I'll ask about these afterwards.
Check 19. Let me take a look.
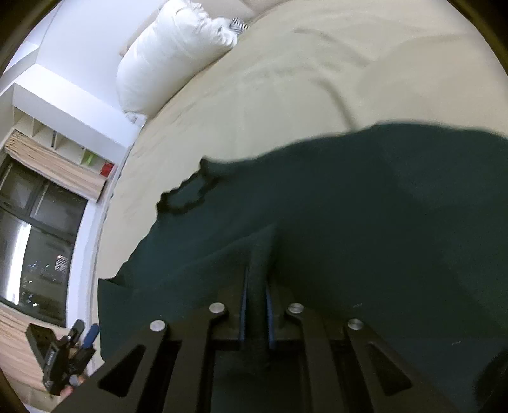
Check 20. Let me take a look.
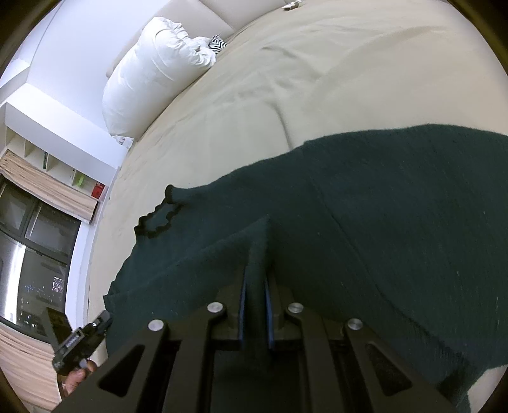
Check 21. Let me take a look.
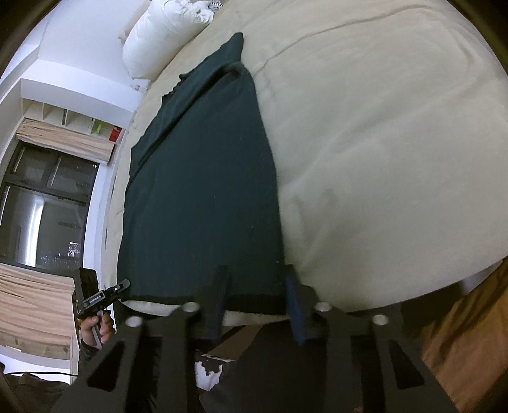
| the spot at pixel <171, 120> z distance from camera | 33.5 cm |
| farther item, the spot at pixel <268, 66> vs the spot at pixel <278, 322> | the spot at pixel <268, 66> |
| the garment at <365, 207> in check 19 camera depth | 10.1 cm |
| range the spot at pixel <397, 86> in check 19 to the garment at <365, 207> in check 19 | 14.6 cm |
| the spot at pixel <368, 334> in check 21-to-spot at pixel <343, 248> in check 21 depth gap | 4.9 cm |
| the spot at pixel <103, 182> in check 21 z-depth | 199.1 cm |
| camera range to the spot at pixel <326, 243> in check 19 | 10.8 cm |
